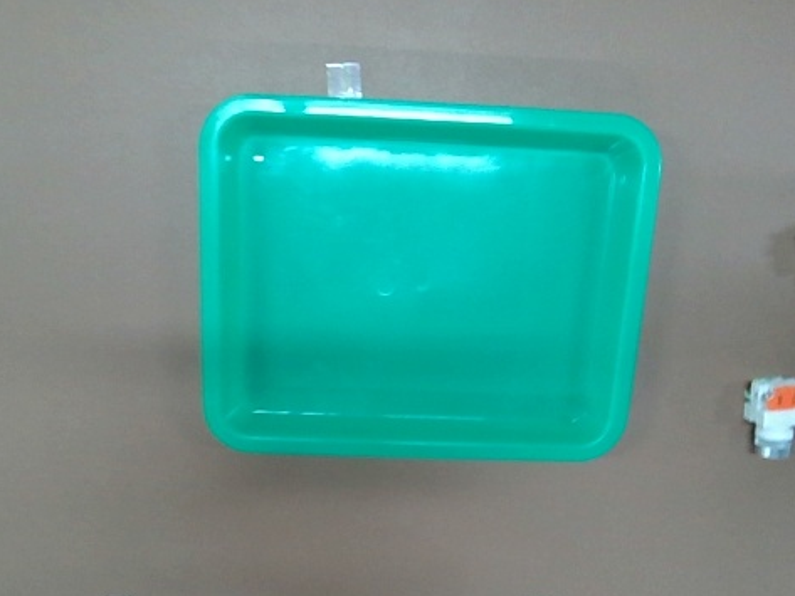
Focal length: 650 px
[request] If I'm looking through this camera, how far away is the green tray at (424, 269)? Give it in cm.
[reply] 51.1
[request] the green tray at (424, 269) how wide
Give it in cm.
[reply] 33.1
